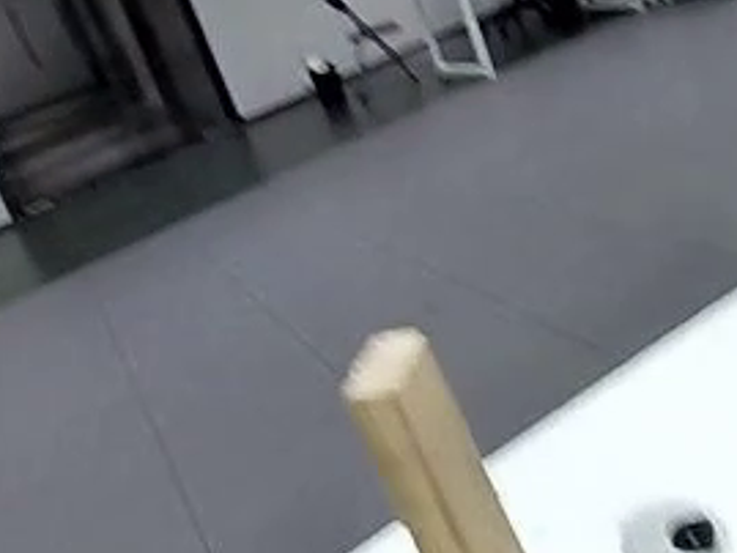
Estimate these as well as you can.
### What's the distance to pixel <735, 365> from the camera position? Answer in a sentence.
The camera sees pixel <735, 365> at a depth of 48.7 cm.

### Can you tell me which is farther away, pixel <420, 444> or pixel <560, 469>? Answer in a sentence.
Measured from the camera, the farther of pixel <420, 444> and pixel <560, 469> is pixel <560, 469>.

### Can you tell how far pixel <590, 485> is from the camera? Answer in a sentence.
Pixel <590, 485> has a depth from the camera of 45.3 cm.

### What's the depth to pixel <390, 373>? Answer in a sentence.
By my estimate, pixel <390, 373> is 21.2 cm from the camera.

